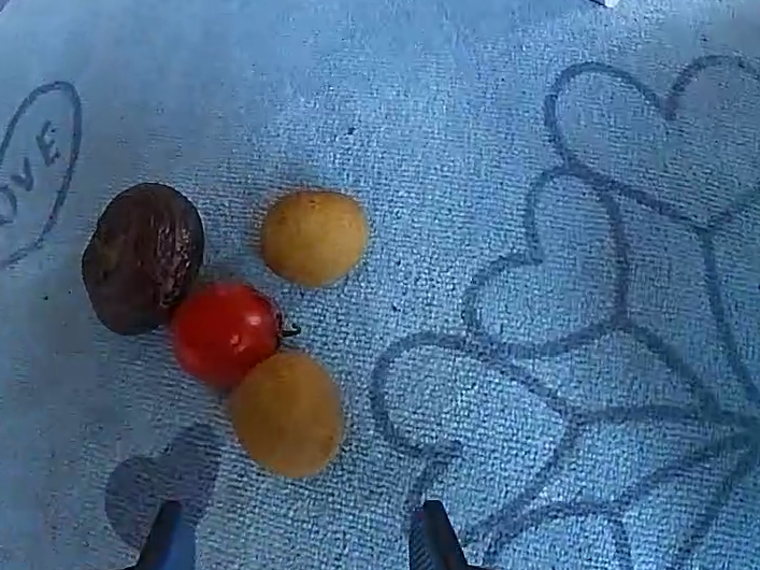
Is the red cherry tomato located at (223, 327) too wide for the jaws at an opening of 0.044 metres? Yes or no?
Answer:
No
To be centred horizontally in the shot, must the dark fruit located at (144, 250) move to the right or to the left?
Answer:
Right
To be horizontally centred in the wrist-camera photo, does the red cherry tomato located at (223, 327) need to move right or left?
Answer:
Right
